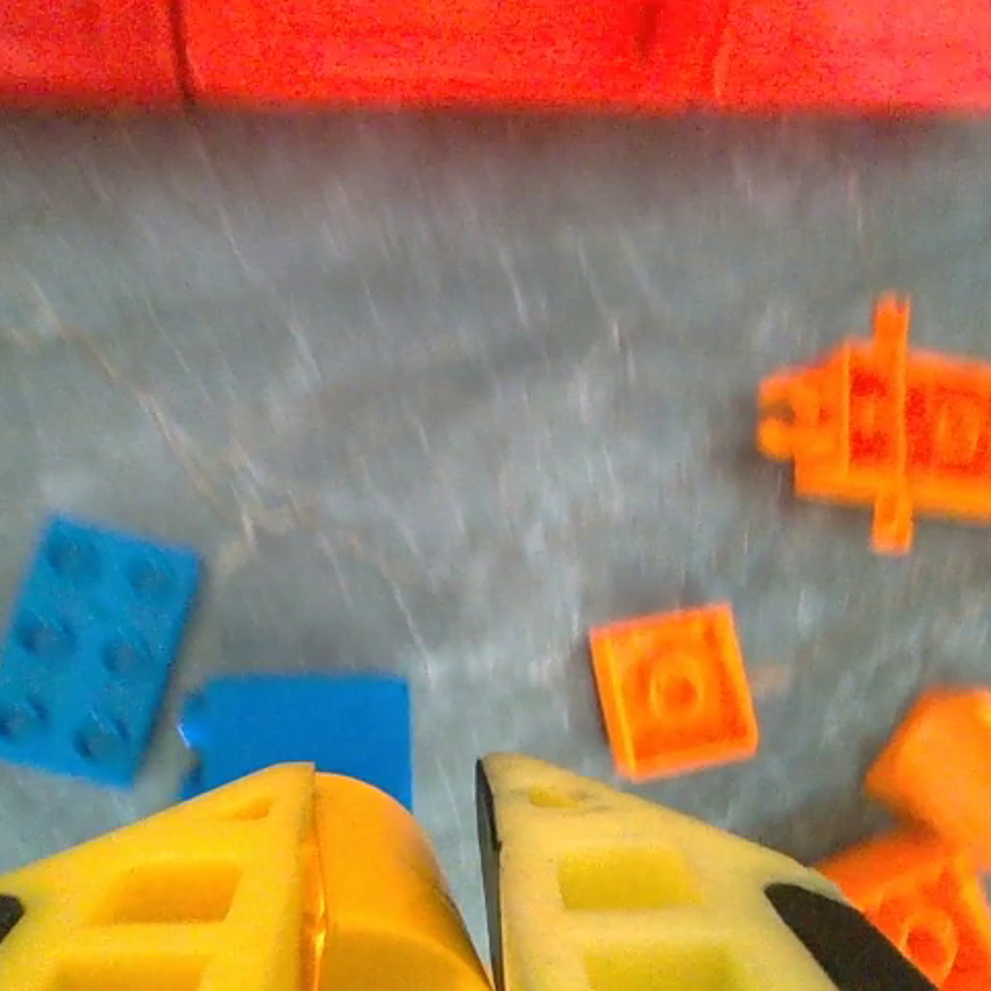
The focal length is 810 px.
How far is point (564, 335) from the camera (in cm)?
20.9
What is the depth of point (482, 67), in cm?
18.2
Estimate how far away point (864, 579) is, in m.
0.210
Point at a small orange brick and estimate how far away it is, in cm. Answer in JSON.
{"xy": [669, 672], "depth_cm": 18.5}
